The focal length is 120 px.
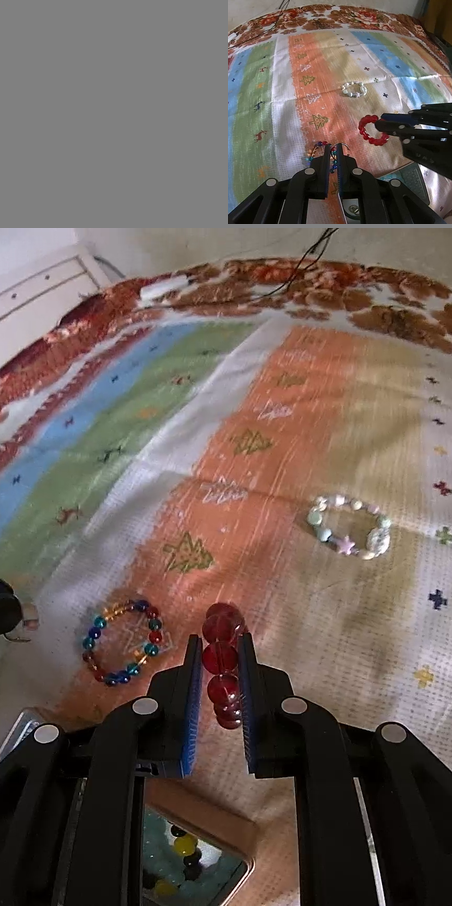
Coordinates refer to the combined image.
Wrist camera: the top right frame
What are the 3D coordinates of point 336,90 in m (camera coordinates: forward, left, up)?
(0.318, 0.009, 0.057)

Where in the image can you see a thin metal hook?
[343, 145]

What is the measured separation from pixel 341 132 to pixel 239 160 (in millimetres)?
240

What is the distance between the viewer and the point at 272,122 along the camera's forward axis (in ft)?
0.812

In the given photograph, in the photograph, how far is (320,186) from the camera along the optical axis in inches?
2.58

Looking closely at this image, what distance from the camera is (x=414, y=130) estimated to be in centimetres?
11.6

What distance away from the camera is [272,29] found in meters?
0.520

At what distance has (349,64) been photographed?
1.246 ft

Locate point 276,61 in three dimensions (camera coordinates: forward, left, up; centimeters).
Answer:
(36.8, 22.1, 18.3)

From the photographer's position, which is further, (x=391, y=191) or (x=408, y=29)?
(x=408, y=29)

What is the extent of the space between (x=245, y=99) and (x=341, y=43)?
415mm

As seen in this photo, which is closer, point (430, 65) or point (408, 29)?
point (430, 65)

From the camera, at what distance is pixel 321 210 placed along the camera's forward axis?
16.3 centimetres

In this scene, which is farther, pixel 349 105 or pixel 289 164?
pixel 349 105

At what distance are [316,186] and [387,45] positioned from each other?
638mm

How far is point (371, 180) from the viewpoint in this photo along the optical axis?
6.7cm

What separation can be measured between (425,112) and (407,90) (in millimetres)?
247

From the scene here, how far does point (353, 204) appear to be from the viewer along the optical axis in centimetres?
17.7
